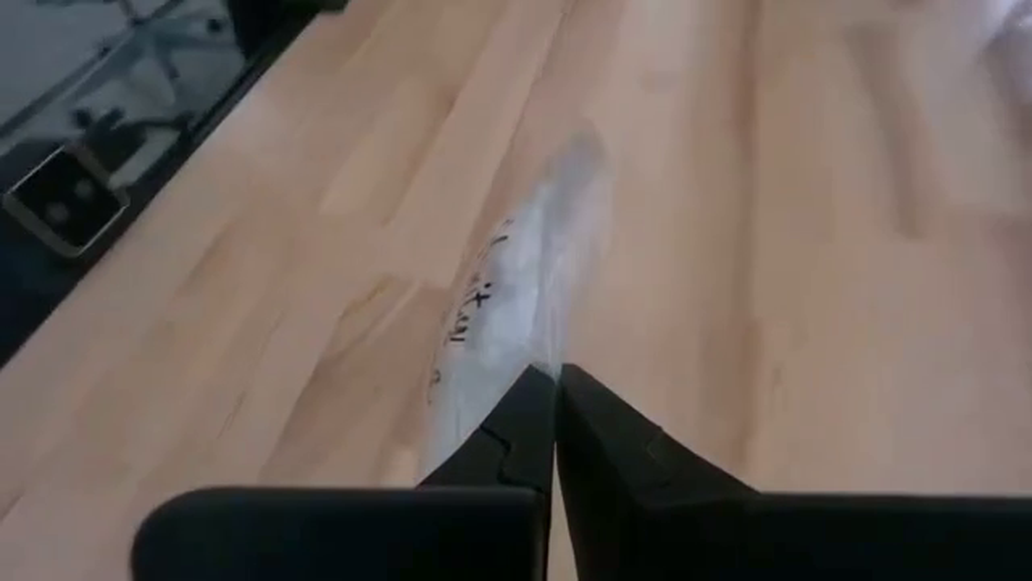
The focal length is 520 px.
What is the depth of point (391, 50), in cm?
37.7
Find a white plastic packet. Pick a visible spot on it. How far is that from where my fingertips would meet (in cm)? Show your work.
Where the fingertips would meet: at (563, 383), depth ≈ 10.9 cm
White plastic packet: at (507, 320), depth ≈ 11.5 cm
Forward = object depth - fingertip depth = 11.5 - 10.9 = 0.6 cm
Right of the fingertips ≈ -1.2 cm
Down from the fingertips ≈ -1.3 cm
Total distance = √(forward² + right² + down²) = √(0.6² + (-1.2)² + (-1.3)²) = 1.9 cm
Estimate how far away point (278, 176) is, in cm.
30.7
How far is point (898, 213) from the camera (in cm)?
26.2
